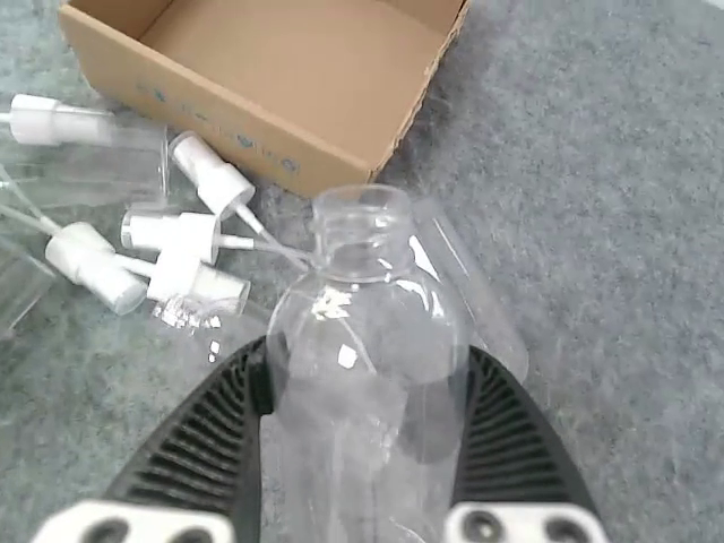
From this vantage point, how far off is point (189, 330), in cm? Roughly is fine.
24 centimeters.

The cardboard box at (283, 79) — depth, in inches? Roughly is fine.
It's about 12 inches away.

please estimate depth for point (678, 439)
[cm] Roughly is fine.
Roughly 27 centimeters.

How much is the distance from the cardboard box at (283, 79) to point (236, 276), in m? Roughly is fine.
It's about 0.13 meters.

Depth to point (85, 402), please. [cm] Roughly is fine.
It's 22 centimeters away.

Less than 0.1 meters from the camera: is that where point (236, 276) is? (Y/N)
N

